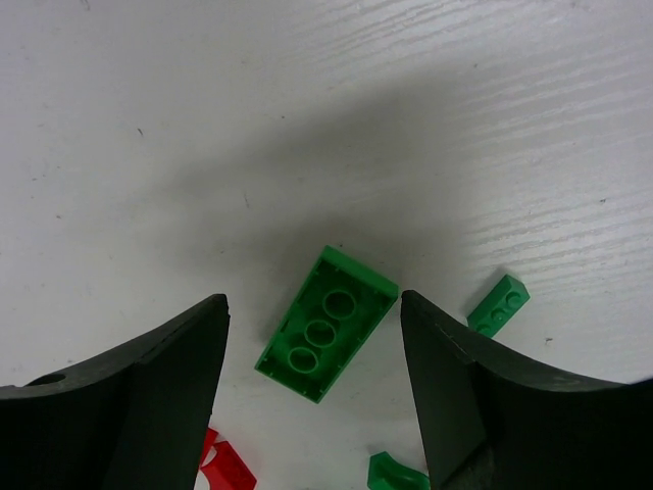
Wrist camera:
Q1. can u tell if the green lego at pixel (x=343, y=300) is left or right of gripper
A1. right

